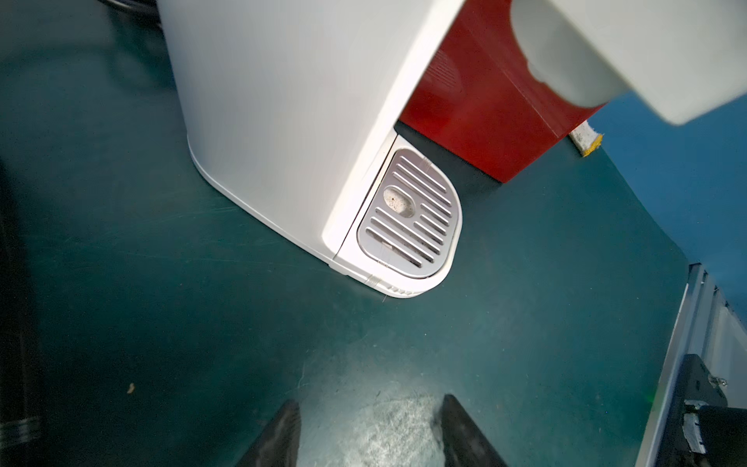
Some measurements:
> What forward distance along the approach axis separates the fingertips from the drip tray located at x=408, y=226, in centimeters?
10.5 cm
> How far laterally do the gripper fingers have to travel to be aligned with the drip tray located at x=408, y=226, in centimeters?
right: 2.7 cm
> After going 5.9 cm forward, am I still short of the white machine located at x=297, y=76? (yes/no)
no
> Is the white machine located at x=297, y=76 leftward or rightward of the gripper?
left
